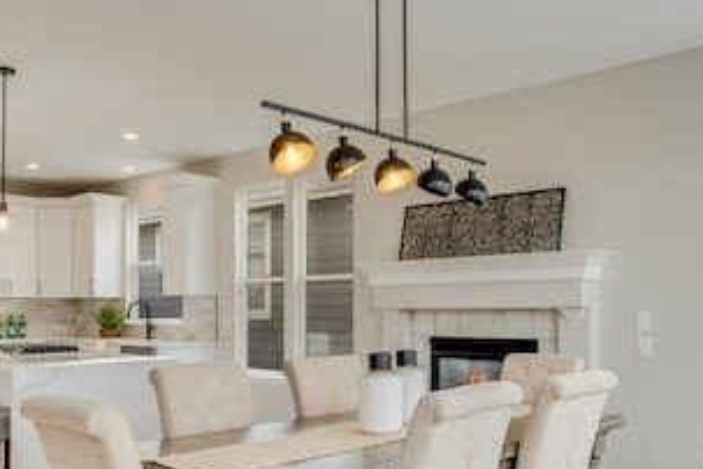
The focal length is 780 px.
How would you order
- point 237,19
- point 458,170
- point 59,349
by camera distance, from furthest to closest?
point 59,349, point 458,170, point 237,19

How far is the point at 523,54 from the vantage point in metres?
4.37

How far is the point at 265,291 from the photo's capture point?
6.83 metres

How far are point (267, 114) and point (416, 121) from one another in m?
1.07

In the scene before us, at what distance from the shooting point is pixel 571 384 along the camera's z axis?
243 centimetres

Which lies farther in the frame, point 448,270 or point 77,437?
point 448,270

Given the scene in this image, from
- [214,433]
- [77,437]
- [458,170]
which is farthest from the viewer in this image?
[458,170]

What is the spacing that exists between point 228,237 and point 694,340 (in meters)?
4.19

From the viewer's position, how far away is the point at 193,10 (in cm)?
380

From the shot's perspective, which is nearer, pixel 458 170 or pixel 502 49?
pixel 502 49

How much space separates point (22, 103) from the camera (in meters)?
5.45

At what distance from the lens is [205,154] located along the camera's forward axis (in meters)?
7.11

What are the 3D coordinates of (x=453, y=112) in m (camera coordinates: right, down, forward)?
(0.71, -0.82, 5.42)

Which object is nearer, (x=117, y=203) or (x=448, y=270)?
(x=448, y=270)

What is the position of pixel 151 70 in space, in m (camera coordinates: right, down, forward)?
(-1.15, -0.93, 4.72)

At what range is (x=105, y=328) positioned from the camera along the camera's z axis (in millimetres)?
7905

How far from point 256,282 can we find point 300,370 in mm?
3402

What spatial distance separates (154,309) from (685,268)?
17.5 feet

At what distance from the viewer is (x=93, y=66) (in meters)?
4.63

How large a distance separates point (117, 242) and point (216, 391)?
5.30 m

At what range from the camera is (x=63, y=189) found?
886 centimetres

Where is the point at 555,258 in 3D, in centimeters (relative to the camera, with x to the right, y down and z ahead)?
(118, 14, 445)

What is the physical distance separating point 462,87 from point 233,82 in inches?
56.1
